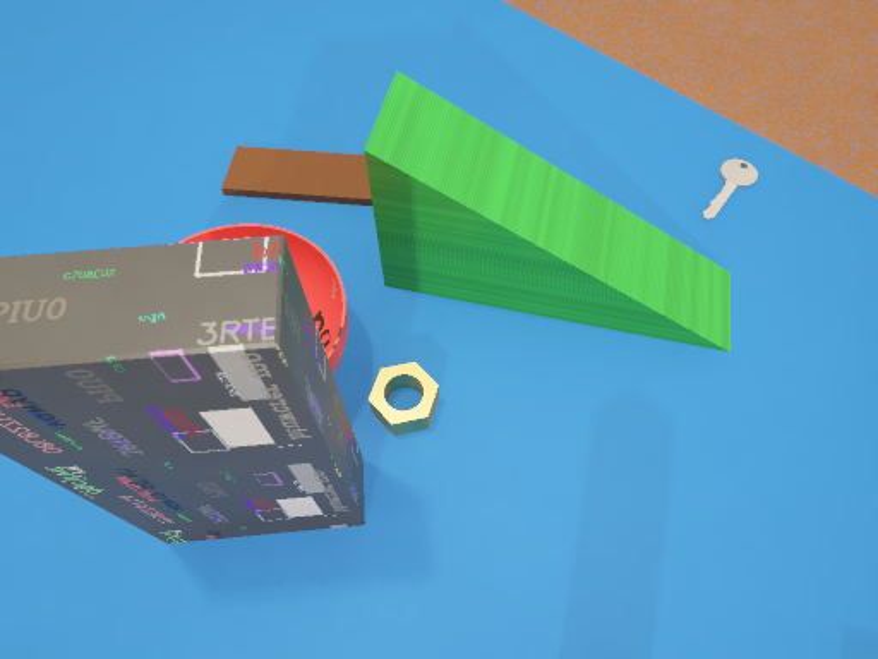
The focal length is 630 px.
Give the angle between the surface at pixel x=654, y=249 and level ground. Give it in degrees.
28 deg
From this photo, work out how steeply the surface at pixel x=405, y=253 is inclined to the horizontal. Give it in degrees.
90 deg
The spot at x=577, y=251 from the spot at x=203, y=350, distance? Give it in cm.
17.7 cm
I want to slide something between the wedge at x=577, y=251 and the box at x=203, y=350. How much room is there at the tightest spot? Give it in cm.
8.5 cm
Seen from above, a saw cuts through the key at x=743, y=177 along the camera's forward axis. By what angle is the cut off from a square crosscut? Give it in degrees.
61 deg
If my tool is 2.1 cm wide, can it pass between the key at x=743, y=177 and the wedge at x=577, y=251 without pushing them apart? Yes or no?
yes
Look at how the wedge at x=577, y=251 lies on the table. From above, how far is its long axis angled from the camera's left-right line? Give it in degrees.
13 deg
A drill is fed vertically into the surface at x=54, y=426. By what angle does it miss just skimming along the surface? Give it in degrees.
0 deg
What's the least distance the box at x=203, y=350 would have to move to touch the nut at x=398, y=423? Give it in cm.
1.6 cm
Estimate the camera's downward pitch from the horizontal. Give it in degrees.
60 deg
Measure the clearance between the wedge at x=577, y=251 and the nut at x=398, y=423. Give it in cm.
4.3 cm
